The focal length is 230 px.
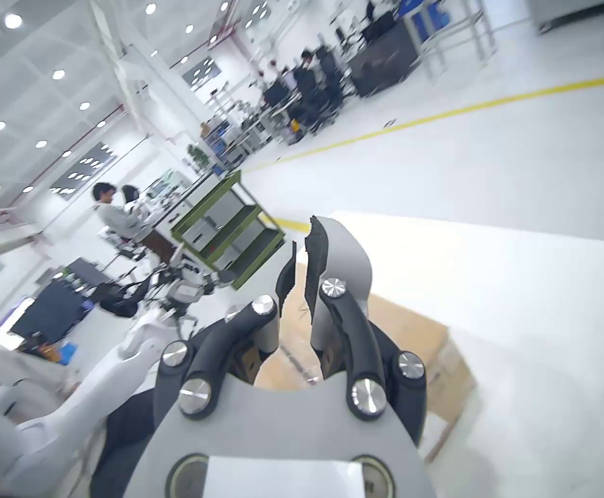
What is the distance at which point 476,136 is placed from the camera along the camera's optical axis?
1.535 meters

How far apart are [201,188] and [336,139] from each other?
2334 millimetres

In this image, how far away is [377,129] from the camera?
8.791 ft

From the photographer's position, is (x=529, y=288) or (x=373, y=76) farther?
(x=373, y=76)

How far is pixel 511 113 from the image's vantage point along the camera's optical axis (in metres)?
1.450

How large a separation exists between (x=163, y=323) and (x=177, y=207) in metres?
1.659

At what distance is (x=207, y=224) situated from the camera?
199.3 cm

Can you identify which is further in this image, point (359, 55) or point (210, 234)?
point (359, 55)

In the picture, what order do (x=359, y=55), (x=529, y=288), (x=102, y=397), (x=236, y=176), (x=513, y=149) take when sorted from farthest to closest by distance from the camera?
(x=359, y=55) > (x=236, y=176) > (x=513, y=149) > (x=102, y=397) > (x=529, y=288)

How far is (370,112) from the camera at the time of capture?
10.779 ft

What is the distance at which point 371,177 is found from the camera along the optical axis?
6.716ft

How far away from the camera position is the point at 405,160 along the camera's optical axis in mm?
1884

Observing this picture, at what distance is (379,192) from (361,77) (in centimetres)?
293.5

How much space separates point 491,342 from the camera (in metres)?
0.312

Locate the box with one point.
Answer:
[416, 340]

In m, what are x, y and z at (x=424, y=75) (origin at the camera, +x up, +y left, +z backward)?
(2.334, -1.644, -2.920)

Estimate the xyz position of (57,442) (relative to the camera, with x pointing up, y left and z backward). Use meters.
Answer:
(-0.393, 0.488, -0.390)

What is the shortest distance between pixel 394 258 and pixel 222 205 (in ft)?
5.824
